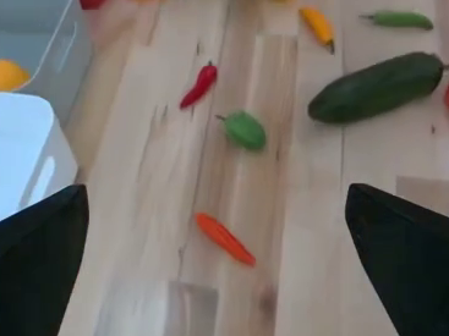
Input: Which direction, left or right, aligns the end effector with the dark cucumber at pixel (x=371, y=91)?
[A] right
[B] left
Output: A
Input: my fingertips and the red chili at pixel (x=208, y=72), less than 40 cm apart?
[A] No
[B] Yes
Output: B
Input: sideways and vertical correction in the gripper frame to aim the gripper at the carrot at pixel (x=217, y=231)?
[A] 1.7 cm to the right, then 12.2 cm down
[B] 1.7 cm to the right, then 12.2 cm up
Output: A
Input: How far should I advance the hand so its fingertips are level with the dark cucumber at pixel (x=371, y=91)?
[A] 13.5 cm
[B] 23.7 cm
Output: B
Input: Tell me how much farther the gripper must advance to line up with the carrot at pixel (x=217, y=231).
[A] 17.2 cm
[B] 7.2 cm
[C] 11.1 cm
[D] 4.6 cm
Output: A
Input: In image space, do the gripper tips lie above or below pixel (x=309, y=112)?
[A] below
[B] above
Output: A
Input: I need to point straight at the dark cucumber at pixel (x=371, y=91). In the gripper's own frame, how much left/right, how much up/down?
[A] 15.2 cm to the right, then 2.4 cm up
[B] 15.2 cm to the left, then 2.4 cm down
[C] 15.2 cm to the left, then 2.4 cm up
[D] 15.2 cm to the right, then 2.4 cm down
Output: D
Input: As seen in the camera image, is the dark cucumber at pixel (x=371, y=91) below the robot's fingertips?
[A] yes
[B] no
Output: B
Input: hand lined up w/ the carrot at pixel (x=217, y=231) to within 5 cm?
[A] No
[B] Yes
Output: A
